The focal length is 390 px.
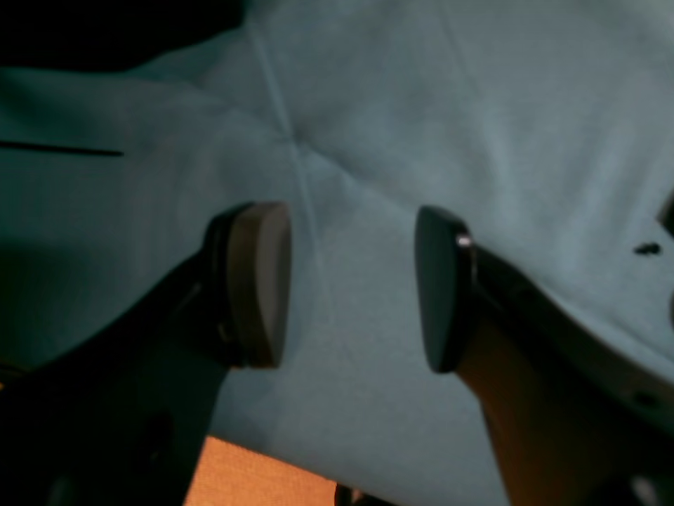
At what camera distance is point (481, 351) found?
7.9 centimetres

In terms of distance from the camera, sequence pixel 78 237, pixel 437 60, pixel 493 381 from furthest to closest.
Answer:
pixel 437 60
pixel 78 237
pixel 493 381

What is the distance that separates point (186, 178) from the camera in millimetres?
208

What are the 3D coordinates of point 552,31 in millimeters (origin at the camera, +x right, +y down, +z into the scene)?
(154, -157, 268)

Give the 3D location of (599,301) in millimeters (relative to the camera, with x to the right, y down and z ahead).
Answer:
(192, 35, 275)

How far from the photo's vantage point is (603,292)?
0.905ft

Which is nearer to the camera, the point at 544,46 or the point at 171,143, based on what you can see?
the point at 171,143

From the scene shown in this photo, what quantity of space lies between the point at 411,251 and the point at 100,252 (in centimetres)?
17.1

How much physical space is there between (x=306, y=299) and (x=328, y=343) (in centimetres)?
2.9

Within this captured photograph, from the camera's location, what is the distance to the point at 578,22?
0.896 feet

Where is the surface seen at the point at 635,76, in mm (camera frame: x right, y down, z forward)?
(230, -135, 286)

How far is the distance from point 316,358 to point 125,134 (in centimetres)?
15.8

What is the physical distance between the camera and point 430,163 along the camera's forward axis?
0.799 ft

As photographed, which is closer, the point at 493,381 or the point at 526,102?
the point at 493,381

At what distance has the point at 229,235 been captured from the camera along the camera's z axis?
3.25 inches

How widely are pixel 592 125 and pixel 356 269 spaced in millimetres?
209

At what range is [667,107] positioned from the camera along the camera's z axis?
0.961ft

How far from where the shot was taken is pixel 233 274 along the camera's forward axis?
0.081m

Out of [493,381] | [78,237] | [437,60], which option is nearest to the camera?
[493,381]

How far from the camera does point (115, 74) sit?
20.0cm

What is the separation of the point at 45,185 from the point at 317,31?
167 mm

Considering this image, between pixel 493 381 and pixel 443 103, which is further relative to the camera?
pixel 443 103

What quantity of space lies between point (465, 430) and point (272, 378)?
0.132 meters
